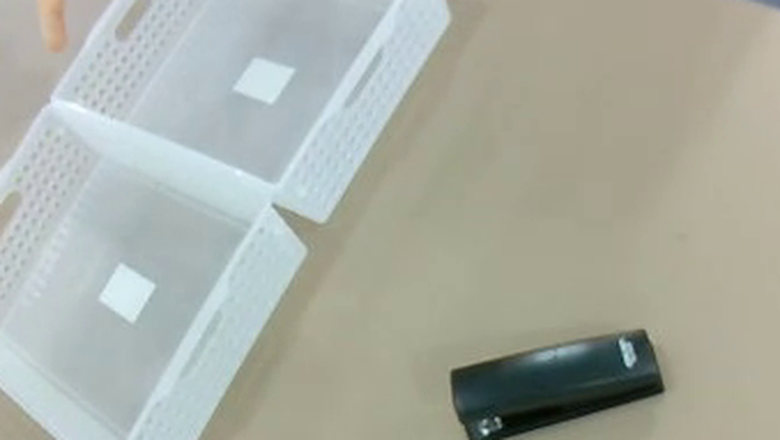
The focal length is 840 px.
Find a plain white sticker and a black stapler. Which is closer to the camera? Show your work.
Plain white sticker: pixel (265, 77), depth: about 66.7 cm
Black stapler: pixel (521, 392), depth: about 45.4 cm
Comparison: 45.4 < 66.7
Closer: black stapler
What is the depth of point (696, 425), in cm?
45.1
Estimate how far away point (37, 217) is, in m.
0.69
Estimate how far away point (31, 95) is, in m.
0.81
